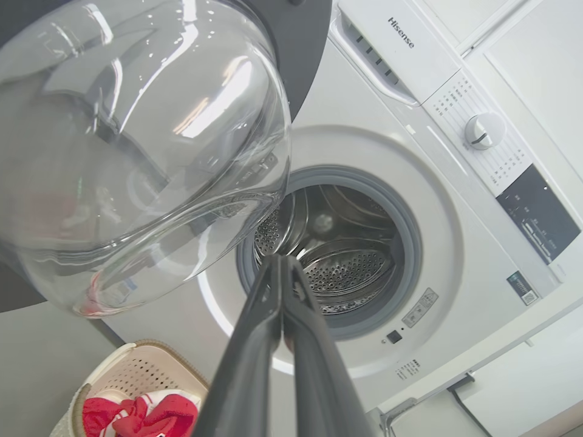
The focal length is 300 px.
<question>distance from camera to the spot at (269,233) (cm)?</question>
<answer>58 cm.</answer>
<question>What's the depth to the washing machine at pixel (433,255) (cm)?</question>
<answer>51 cm.</answer>
<question>Work out how far the spot at (512,295) is from the camera's viewpoint. Answer in cm.</question>
<answer>50 cm.</answer>
<question>What's the distance between the washing machine at pixel (433,255) and the spot at (484,263) (cm)?</question>
<answer>8 cm.</answer>
<question>What's the distance to the spot at (466,196) from the camera position (cm)?</question>
<answer>48 cm.</answer>
<question>Depth reading at the spot at (435,156) (cm)?</question>
<answer>48 cm.</answer>
<question>For this image, determine the depth of the spot at (475,199). Answer in cm.</question>
<answer>48 cm.</answer>
